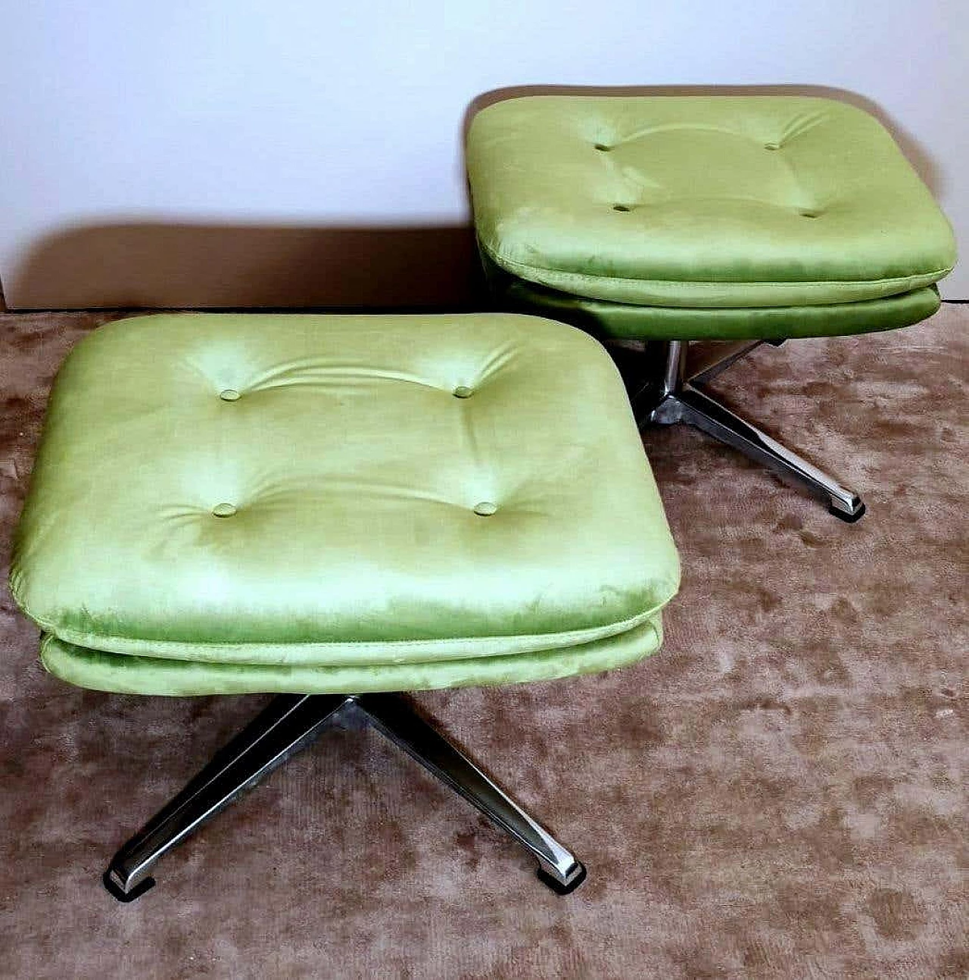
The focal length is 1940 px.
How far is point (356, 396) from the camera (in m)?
1.703
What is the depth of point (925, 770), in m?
1.876
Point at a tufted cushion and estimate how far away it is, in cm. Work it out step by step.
Pixel: (339, 505)
Endpoints: (26, 510), (658, 505)
Size in the image = sqrt((658 - 26)^2 + (510 - 505)^2) = 632 px
Real size ≈ 52.3 cm
Depth = focal length * real size / size in the image = 1940 * 52.3 / 632 = 160.5 cm
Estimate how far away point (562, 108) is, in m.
2.091
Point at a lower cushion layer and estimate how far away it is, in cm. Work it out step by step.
Pixel: (339, 676)
Endpoints: (50, 671), (658, 647)
Size in the image = sqrt((658 - 50)^2 + (671 - 647)^2) = 608 px
Real size ≈ 49.7 cm
Depth = focal length * real size / size in the image = 1940 * 49.7 / 608 = 158.6 cm
